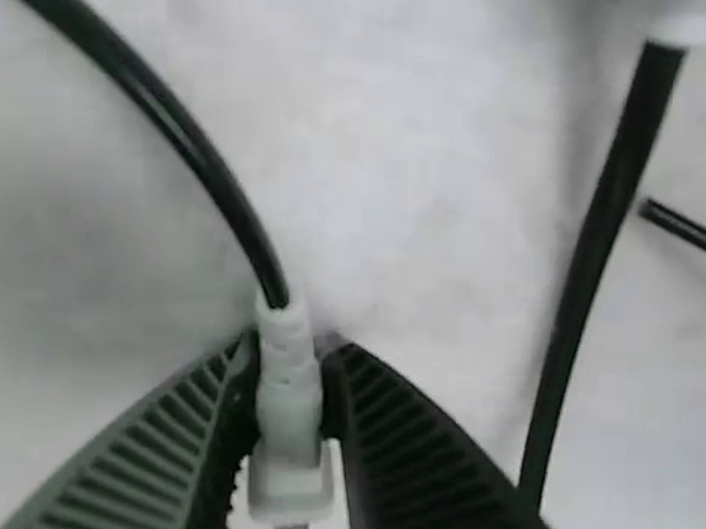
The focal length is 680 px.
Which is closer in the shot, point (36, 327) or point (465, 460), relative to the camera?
point (465, 460)

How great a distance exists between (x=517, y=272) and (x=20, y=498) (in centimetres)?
12.6

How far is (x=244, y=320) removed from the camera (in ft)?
0.429

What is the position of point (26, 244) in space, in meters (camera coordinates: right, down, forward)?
(-0.056, -0.003, 0.114)

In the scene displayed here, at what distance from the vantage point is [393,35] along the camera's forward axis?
99 millimetres

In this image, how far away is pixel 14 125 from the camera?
100mm

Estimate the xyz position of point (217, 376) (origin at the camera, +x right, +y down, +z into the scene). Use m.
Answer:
(-0.023, 0.019, 0.116)

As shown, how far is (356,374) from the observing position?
0.120 m

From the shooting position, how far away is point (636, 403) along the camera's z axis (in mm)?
156

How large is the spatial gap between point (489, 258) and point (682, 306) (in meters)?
0.041

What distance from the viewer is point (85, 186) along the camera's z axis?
0.108 metres

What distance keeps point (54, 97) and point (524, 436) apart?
0.125 meters

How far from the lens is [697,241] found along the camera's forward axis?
12.3 centimetres

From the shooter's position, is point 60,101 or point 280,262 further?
point 280,262

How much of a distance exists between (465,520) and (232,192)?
5.6 cm

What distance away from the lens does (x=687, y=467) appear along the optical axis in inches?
6.87

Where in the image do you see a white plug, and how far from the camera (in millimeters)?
(285, 448), 124 millimeters
